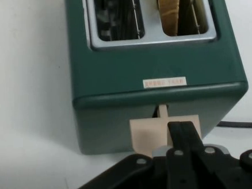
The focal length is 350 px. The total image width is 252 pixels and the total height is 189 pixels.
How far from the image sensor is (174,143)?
0.547 ft

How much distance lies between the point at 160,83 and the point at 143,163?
0.340 ft

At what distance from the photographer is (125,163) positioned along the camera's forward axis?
5.63 inches

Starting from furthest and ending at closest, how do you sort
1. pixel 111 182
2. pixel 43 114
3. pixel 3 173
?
pixel 43 114
pixel 3 173
pixel 111 182

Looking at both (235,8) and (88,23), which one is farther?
(235,8)

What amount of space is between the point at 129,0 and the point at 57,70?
0.147 meters

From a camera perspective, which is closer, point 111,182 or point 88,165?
point 111,182

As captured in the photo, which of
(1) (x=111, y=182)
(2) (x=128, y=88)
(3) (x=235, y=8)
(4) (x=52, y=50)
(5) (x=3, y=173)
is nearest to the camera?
(1) (x=111, y=182)

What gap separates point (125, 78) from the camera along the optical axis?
238 mm

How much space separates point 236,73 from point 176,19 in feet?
0.215

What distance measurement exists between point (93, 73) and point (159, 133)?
2.39 inches

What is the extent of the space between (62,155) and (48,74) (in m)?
0.098

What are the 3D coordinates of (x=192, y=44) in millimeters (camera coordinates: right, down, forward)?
(48, -36, 252)

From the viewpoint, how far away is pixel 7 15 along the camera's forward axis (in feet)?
1.429

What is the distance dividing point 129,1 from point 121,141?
0.417 ft

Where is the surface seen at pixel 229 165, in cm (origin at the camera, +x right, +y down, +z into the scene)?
(4.1, 2.8, 14.0)

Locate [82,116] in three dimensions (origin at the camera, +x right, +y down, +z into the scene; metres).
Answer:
(-0.031, 0.016, 0.246)

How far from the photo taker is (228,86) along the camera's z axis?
0.243 meters

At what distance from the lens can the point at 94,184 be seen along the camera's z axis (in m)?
0.127

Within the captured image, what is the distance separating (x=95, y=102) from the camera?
9.17 inches

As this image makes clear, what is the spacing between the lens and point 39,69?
0.411 metres

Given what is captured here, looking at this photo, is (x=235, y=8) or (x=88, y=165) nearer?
(x=88, y=165)

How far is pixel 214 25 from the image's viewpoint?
0.260 metres
